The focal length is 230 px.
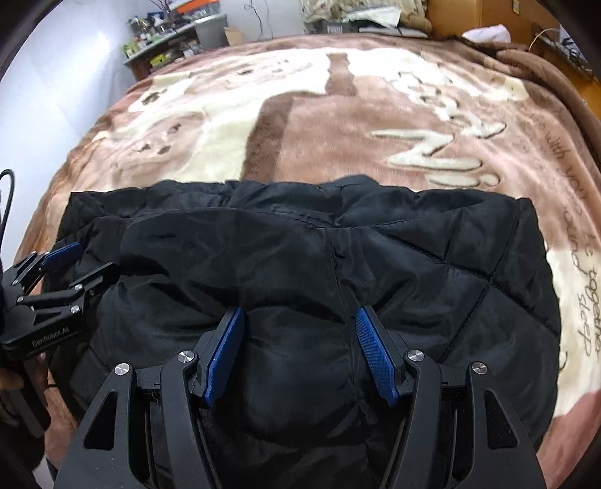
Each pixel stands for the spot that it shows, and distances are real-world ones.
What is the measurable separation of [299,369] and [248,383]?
25 mm

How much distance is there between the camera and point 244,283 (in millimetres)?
118

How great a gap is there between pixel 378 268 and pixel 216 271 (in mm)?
88

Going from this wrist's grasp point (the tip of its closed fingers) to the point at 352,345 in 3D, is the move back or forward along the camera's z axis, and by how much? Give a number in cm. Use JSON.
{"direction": "back", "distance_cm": 2.3}

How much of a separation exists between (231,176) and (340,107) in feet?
0.71

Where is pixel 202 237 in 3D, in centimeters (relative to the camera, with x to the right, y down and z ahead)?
(-5.7, -0.9, 12.7)

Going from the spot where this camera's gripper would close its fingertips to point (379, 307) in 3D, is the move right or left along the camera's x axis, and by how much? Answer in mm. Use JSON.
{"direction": "right", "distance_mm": 41}

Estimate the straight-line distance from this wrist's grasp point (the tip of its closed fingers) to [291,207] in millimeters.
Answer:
70

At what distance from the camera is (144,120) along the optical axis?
472mm

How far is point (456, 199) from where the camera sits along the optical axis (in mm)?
137

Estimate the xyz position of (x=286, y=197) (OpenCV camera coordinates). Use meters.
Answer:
(-0.009, -0.037, 0.153)

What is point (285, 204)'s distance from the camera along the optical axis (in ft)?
0.50

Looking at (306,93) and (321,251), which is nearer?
(321,251)

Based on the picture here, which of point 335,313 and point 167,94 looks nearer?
point 335,313

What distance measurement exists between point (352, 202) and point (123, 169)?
18.67 inches

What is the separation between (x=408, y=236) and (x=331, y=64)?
58.9 centimetres

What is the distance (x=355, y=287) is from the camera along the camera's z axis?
4.70 inches

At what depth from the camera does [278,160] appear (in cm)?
29.9

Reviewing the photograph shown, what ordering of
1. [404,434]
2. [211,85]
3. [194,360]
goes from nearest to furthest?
[404,434]
[194,360]
[211,85]

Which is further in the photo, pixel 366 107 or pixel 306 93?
pixel 306 93

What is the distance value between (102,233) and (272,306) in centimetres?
18.2

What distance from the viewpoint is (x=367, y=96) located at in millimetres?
339

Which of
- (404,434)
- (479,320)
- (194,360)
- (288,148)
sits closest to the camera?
(404,434)

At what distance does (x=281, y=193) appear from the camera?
0.15 m

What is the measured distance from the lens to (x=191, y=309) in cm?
12.0

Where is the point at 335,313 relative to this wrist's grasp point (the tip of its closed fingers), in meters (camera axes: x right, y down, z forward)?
(0.017, -0.006, -0.015)

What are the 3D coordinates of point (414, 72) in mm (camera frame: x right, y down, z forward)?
(293, -460, 400)
